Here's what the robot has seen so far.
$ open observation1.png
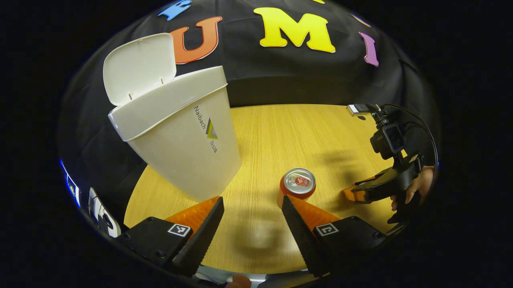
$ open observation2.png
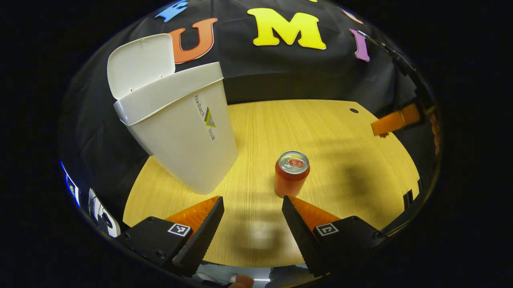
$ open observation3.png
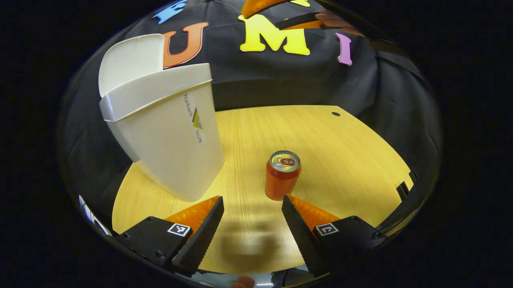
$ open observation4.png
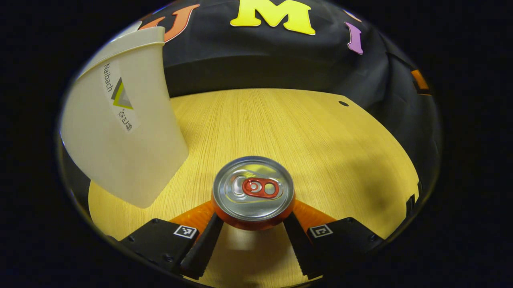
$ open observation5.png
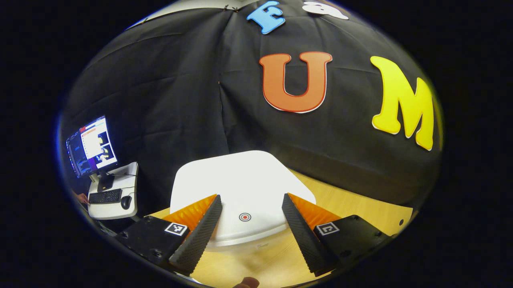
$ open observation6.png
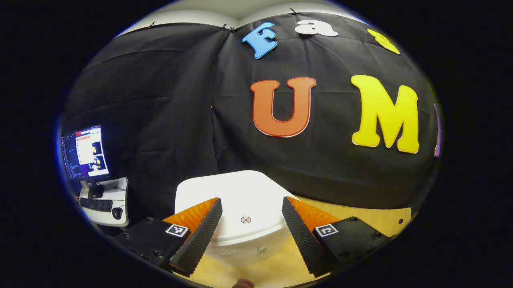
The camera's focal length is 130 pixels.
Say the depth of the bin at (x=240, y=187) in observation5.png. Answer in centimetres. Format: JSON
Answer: {"estimate_cm": 17.0}
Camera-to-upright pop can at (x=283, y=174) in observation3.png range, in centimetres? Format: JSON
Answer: {"estimate_cm": 17.8}
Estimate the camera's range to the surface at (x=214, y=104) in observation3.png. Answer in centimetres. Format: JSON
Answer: {"estimate_cm": 54.3}
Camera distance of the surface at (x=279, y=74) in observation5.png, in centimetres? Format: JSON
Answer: {"estimate_cm": 43.4}
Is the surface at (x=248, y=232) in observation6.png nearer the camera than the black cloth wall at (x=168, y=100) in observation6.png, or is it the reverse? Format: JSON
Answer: {"estimate": "surface at (x=248, y=232) in observation6.png"}
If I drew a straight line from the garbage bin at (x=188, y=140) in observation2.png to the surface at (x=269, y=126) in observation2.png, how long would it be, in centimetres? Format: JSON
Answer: {"estimate_cm": 31.1}
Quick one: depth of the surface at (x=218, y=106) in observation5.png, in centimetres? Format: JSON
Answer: {"estimate_cm": 67.1}
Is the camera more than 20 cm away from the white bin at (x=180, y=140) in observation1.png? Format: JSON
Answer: {"estimate": false}
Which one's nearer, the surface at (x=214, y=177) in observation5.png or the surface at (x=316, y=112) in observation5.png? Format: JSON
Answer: {"estimate": "surface at (x=214, y=177) in observation5.png"}
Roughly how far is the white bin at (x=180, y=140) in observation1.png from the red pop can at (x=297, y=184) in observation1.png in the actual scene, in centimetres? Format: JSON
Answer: {"estimate_cm": 18.1}
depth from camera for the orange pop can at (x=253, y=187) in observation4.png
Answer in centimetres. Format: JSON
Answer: {"estimate_cm": 9.1}
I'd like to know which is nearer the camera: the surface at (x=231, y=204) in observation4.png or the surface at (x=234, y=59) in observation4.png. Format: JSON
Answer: {"estimate": "surface at (x=231, y=204) in observation4.png"}
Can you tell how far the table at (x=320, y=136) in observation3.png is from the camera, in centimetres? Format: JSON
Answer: {"estimate_cm": 40.5}
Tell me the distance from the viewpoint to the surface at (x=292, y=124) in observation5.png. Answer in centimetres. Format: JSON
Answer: {"estimate_cm": 48.0}
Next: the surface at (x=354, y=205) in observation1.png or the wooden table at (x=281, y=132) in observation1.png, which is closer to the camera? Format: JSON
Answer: {"estimate": "surface at (x=354, y=205) in observation1.png"}
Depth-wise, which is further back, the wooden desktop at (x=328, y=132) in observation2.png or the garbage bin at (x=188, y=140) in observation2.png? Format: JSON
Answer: {"estimate": "wooden desktop"}
